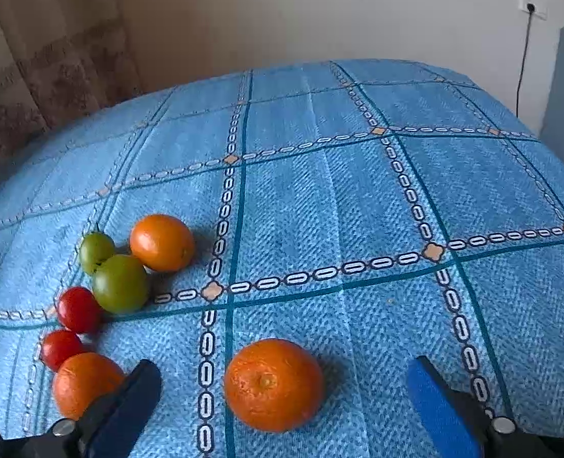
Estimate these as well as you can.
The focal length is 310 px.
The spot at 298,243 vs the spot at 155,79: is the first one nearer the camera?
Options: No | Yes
Yes
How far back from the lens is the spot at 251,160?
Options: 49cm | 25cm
25cm
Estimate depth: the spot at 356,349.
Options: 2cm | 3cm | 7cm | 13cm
13cm
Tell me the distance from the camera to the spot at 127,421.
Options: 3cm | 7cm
7cm
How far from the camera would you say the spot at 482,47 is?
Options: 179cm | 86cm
86cm
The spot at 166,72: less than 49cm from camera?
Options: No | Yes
No
